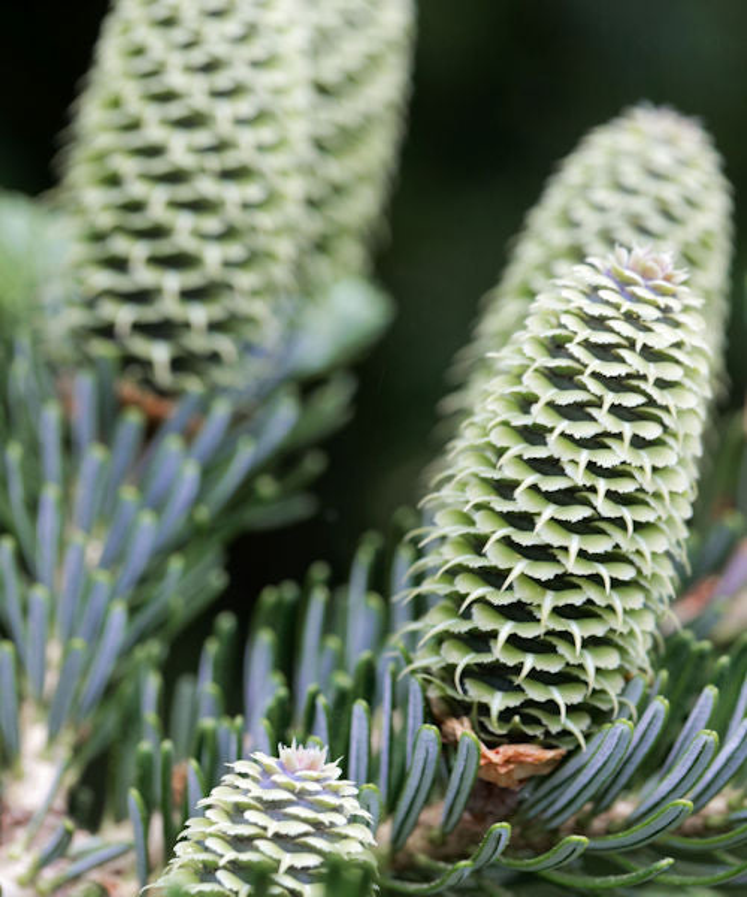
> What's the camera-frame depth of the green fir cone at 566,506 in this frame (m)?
0.193
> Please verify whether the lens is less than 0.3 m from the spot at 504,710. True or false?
True
